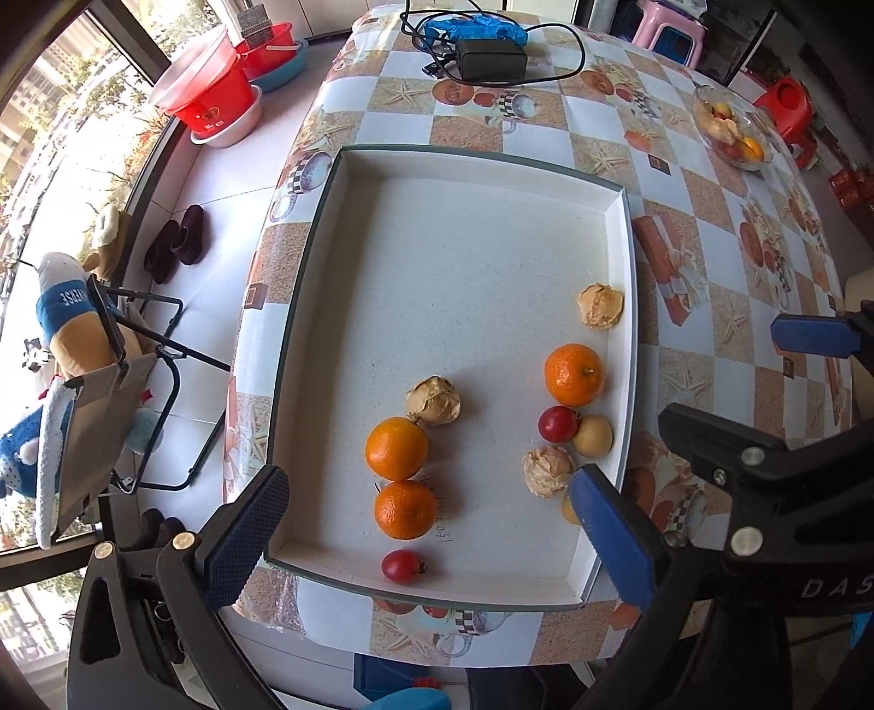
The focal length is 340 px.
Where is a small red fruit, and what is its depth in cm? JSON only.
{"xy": [403, 566], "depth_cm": 17.7}
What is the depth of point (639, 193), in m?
0.217
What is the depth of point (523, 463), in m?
0.198
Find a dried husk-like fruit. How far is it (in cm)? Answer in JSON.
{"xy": [433, 401], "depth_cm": 18.0}
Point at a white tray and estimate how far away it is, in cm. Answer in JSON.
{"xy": [465, 159], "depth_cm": 19.7}
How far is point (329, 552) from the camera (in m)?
0.197
